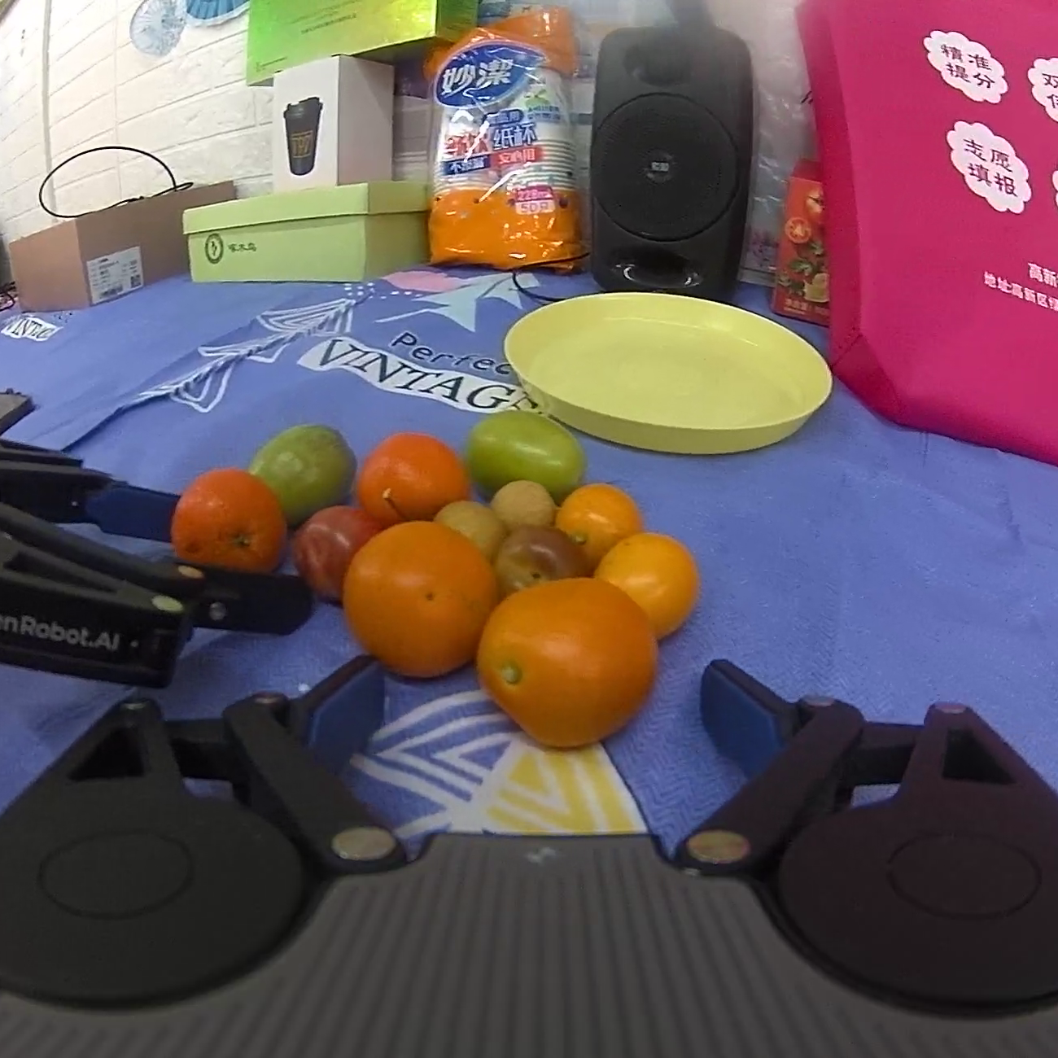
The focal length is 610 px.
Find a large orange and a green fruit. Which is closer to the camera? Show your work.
Large orange: at (566, 652), depth ≈ 12.8 cm
Green fruit: at (513, 446), depth ≈ 22.5 cm
Compare the depths: 12.8 < 22.5
Closer to the camera: large orange
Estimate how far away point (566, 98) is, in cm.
46.5
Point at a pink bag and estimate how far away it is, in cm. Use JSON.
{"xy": [1005, 215], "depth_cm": 26.0}
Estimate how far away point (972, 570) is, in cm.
20.3
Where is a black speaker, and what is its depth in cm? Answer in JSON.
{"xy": [675, 89], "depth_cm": 35.7}
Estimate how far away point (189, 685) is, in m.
0.152
